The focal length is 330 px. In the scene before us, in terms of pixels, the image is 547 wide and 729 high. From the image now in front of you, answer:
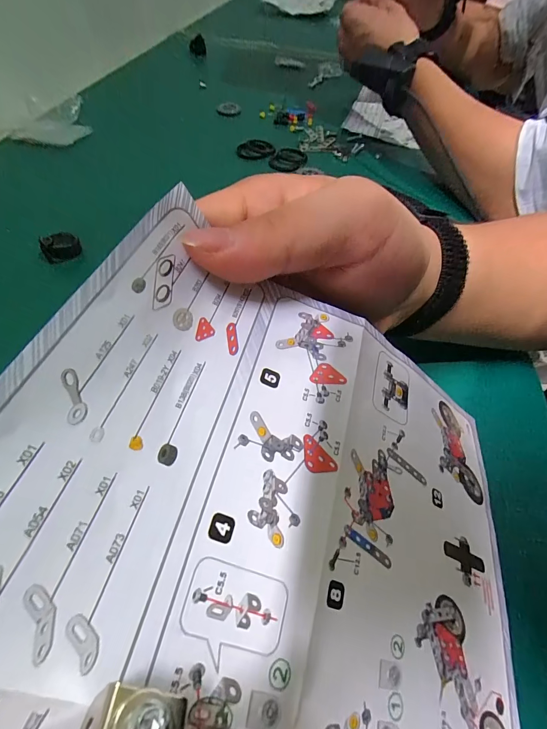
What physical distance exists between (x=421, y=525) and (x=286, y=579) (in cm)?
5.5

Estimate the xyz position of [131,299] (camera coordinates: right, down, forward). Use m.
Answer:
(-0.038, -0.018, 0.089)

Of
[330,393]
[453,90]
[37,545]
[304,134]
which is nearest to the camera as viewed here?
[37,545]

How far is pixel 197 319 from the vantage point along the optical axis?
0.10m

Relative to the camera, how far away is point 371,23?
0.39 meters

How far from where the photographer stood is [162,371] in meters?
0.09

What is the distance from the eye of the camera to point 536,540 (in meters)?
0.23

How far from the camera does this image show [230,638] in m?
0.07

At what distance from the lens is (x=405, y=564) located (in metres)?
0.10

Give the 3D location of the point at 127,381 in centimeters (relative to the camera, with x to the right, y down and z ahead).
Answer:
(-3.7, 0.4, 8.2)

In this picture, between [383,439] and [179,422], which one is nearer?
[179,422]

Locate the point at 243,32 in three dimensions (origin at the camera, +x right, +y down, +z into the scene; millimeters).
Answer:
(-76, -847, 852)

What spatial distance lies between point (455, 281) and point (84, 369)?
173 millimetres

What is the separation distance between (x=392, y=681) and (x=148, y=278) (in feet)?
0.41

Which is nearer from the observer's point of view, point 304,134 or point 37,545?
point 37,545

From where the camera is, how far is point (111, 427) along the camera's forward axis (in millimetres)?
76

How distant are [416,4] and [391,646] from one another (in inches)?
28.13

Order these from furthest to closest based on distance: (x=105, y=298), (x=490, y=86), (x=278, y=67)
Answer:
(x=490, y=86), (x=278, y=67), (x=105, y=298)

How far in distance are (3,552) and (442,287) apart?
190 mm

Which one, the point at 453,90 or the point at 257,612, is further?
the point at 453,90

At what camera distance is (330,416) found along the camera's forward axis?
0.10 meters

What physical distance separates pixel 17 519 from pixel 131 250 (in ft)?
0.22

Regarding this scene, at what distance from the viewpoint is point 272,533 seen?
84mm
